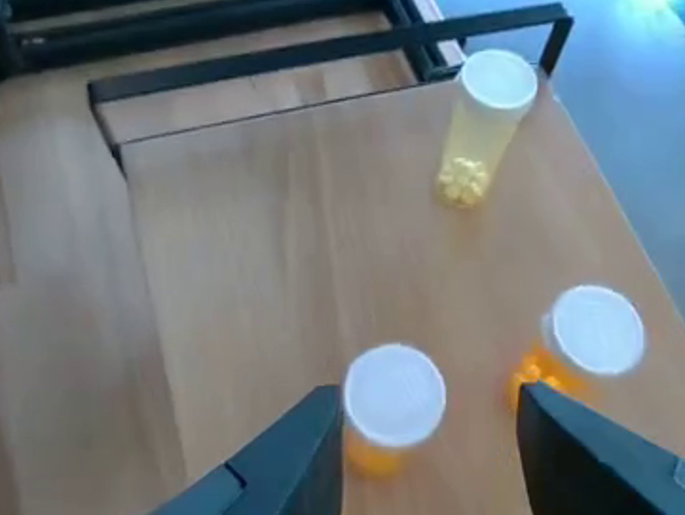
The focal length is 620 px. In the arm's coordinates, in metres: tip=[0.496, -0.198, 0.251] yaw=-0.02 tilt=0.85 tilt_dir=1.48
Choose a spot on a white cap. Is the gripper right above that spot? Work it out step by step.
White cap: at (393, 379)
Going straight down, the gripper lands at: (387, 509)
Gap right in the picture ~ -0.004 m
Gap up in the picture ~ 0.022 m
Picture right, in the arm's axes = (cos(yaw), sin(yaw)) = (cos(-0.02), sin(-0.02)) = (1.000, -0.020)
Picture up, in the arm's axes = (-sin(yaw), cos(yaw)) = (0.020, 1.000)
Move = gap right * picture right + gap up * picture up = -0.004 * (1.000, -0.020) + 0.022 * (0.020, 1.000) = (-0.004, 0.022) m
New position = tip + move = (0.496, -0.198) + (-0.004, 0.022) = (0.492, -0.176) m
Length of the move = sqrt((-0.004)**2 + 0.022**2) = 0.022 m
Lined up (within 0.02 m)? 0.022 >= 0.02, so no
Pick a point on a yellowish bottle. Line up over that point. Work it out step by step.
Yellowish bottle: at (587, 350)
Going straight down, the gripper lands at: (387, 509)
Gap right in the picture ~ 0.048 m
Gap up in the picture ~ 0.032 m
Picture right, in the arm's axes = (cos(yaw), sin(yaw)) = (cos(-0.02), sin(-0.02)) = (1.000, -0.020)
Picture up, in the arm's axes = (-sin(yaw), cos(yaw)) = (0.020, 1.000)
Move = gap right * picture right + gap up * picture up = 0.048 * (1.000, -0.020) + 0.032 * (0.020, 1.000) = (0.049, 0.031) m
New position = tip + move = (0.496, -0.198) + (0.049, 0.031) = (0.545, -0.167) m
Length of the move = sqrt(0.049**2 + 0.031**2) = 0.058 m
Lined up already (within 0.02 m)? 0.058 >= 0.02, so no
